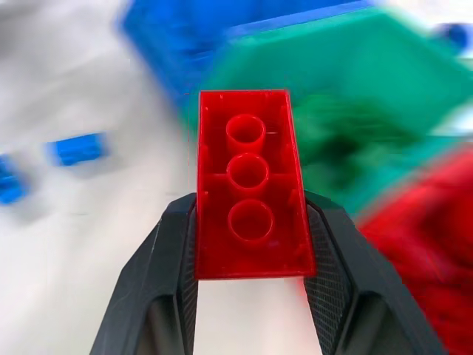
Identify whichever of the blue block at (75, 151) and the red block at (253, 234) lies farther from the camera.
the blue block
How broad is the blue block at (75, 151)? Roughly is fine.
approximately 17 mm
What is the direct line distance between the blue block at (75, 151) and the red block at (253, 234)? Roughly is fine.
approximately 158 mm
